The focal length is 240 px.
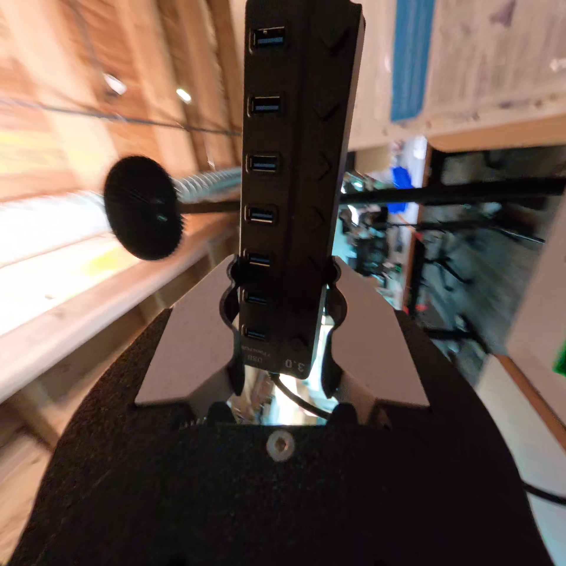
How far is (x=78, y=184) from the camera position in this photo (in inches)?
82.98

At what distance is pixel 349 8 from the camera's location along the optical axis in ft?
0.290

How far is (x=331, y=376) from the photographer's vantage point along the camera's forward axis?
0.072m

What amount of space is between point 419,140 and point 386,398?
70.67 inches

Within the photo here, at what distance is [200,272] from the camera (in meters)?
3.807

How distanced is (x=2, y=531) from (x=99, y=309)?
5.678 feet

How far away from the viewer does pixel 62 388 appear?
2.008 metres

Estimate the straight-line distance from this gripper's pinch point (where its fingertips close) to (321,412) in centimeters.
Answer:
12.0

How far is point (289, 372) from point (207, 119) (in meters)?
4.782

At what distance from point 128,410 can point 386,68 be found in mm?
528

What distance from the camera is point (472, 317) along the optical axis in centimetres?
219.5

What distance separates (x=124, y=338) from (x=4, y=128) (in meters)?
1.926

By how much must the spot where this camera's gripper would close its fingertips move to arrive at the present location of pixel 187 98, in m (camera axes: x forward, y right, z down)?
(3.188, -1.338, -2.584)

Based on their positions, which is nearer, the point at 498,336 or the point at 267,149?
the point at 267,149

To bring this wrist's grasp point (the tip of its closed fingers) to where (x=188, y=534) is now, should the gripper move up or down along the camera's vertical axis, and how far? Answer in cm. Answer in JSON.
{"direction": "down", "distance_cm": 5.6}

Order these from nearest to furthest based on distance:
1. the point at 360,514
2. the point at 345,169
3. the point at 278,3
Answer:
1. the point at 360,514
2. the point at 278,3
3. the point at 345,169

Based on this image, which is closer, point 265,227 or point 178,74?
point 265,227

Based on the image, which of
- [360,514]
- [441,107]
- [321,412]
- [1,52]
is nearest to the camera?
[360,514]

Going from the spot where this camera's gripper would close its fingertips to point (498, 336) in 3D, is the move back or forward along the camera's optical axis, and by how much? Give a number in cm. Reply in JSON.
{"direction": "forward", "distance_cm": 166.2}

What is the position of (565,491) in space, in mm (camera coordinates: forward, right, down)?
(424, 505, 373)

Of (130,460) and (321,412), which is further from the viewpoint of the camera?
(321,412)

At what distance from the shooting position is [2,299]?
127.6 cm

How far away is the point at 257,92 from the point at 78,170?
112.18 inches

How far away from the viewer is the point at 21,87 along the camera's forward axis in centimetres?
172.4

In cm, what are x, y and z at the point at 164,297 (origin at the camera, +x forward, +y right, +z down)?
(303.5, -150.9, 17.9)

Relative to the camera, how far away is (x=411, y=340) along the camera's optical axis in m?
0.080

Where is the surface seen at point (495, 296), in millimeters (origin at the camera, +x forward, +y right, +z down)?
(1856, 1660, 107)
